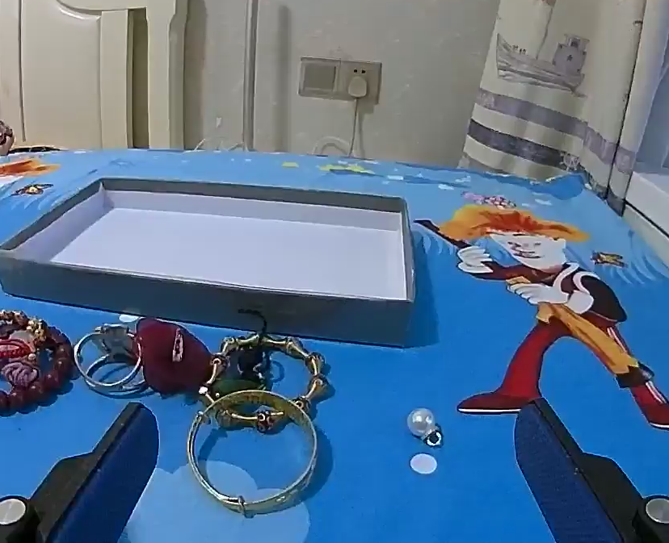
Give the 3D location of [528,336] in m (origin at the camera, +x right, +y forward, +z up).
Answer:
(0.129, 0.312, -0.043)

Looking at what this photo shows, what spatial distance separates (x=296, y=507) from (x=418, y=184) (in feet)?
1.47

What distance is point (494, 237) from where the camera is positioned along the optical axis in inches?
17.59

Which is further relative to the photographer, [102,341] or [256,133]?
[256,133]

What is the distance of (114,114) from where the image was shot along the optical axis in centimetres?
103.5

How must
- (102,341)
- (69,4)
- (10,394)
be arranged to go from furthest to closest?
(69,4)
(102,341)
(10,394)

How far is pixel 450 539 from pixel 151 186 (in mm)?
391

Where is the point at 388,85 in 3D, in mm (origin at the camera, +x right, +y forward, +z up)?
(116, 1031, 407)

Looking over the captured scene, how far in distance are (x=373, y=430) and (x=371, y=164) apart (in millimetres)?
446

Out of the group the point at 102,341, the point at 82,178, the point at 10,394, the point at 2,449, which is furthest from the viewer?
the point at 82,178

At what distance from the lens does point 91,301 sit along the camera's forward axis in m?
0.30

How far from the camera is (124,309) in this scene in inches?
11.83

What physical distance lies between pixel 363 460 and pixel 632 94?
20.33 inches

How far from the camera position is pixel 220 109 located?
3.514ft

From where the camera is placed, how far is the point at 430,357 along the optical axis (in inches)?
11.41

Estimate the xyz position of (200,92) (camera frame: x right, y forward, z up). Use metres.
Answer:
(-0.304, 1.055, 0.408)

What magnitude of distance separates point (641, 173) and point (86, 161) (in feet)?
2.22

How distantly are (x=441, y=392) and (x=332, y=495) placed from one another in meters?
0.09

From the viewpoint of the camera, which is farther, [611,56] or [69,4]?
[69,4]

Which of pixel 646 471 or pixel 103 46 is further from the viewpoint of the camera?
pixel 103 46

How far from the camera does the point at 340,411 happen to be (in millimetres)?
245

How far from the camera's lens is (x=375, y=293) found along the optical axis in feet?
1.13

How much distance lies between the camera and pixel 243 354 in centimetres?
26.9
